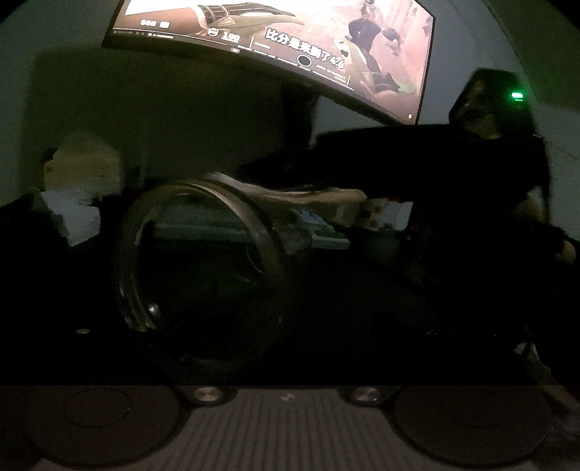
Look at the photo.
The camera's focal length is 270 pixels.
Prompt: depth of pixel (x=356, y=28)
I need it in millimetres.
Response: I'd estimate 370 millimetres.

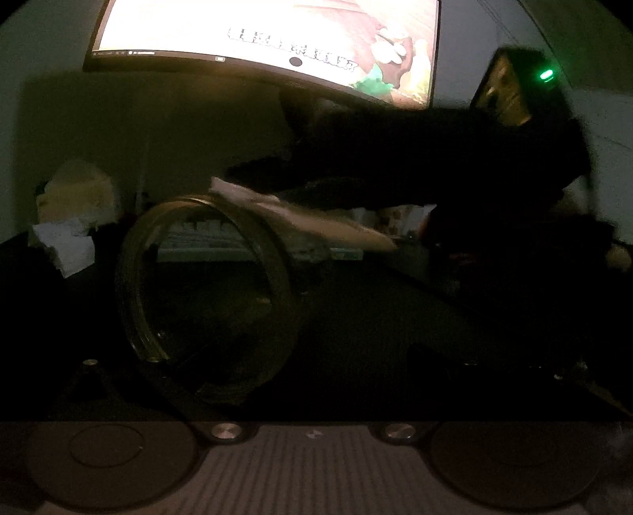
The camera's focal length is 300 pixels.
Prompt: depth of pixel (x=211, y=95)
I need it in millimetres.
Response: I'd estimate 533 millimetres.

